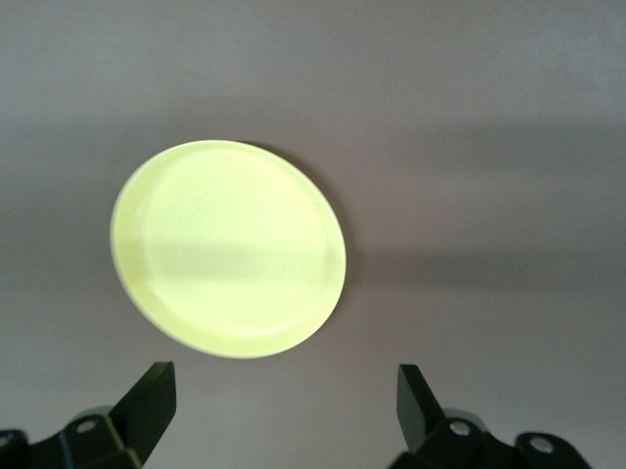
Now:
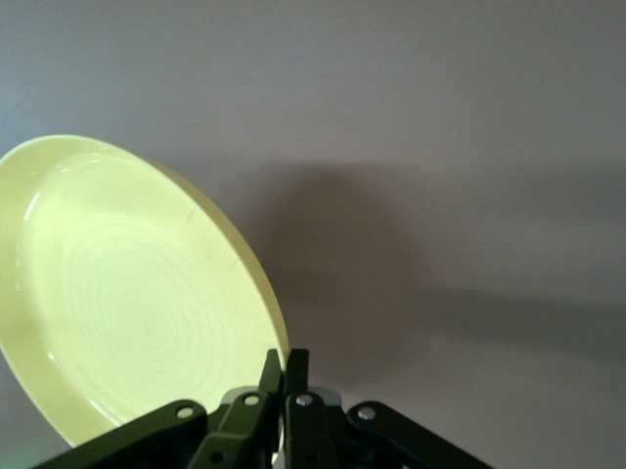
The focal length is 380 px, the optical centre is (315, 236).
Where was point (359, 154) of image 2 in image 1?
[66, 120]
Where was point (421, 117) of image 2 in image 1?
[107, 87]
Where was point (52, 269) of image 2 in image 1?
out of view
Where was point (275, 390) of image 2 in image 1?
on the gripper
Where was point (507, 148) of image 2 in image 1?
[174, 112]
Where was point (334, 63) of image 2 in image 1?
[22, 34]
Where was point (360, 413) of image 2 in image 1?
on the gripper
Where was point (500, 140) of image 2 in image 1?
[168, 106]
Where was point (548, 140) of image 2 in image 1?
[201, 105]
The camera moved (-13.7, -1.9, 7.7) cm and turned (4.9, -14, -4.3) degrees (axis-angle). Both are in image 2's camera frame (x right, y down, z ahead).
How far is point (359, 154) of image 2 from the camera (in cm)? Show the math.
In image 1: (66, 120)
Lens distortion: small
Corrected for the turn = (66, 120) rotated by (-4.9, 14, 4.3) degrees = (193, 153)
Shift in x = 193 − 359 = -166 px
Pixels from centre = 193 − 315 = -122 px
Depth = (focal length × move right − pixels from centre × move ahead) ÷ shift = (380 × (-13.7) − (-122) × 7.7) ÷ (-166) = (-5206 − (-939.4)) ÷ (-166) = -4266.6 ÷ (-166) = 25.7 cm
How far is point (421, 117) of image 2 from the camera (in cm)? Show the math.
In image 1: (107, 87)
Lens distortion: small
Corrected for the turn = (107, 87) rotated by (-4.9, 14, 4.3) degrees = (228, 125)
Shift in x = 228 − 421 = -193 px
Pixels from centre = 228 − 315 = -87 px
Depth = (focal length × move right − pixels from centre × move ahead) ÷ shift = (380 × (-13.7) − (-87) × 7.7) ÷ (-193) = (-5206 − (-669.9)) ÷ (-193) = -4536.1 ÷ (-193) = 23.5 cm
